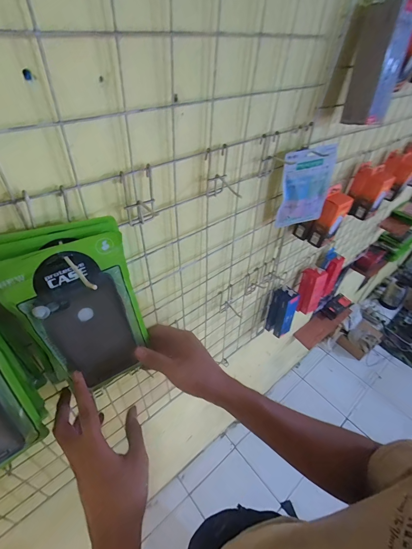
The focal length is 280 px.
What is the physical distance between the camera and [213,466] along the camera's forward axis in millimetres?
1254

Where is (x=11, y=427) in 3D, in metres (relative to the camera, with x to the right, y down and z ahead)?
(-0.193, 0.153, 0.274)

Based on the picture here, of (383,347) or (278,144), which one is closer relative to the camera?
(278,144)

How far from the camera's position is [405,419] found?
156.9 centimetres

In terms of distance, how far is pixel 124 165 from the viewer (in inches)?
11.85

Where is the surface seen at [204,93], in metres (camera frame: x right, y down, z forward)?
(-0.001, -0.208, 0.316)

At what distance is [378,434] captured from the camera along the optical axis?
1506 mm

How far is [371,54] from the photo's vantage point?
1.363 ft

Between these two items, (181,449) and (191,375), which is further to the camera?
(181,449)

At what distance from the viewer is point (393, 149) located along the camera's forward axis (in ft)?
2.598

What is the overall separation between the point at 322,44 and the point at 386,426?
6.042ft

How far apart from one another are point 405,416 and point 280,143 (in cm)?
184.2

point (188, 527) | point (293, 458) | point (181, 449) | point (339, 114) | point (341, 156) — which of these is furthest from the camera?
point (181, 449)

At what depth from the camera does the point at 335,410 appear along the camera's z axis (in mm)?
1595

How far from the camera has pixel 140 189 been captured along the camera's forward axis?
332 millimetres

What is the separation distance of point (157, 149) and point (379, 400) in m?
1.937

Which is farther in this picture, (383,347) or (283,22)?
(383,347)

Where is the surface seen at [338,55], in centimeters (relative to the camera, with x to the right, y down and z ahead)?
(20.3, -33.7, 42.4)

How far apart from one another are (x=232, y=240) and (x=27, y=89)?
1.170ft

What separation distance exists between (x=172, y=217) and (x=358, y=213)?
55.9cm

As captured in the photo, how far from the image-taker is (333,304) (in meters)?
1.368

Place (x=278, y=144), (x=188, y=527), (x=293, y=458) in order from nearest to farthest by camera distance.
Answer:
(x=293, y=458), (x=278, y=144), (x=188, y=527)
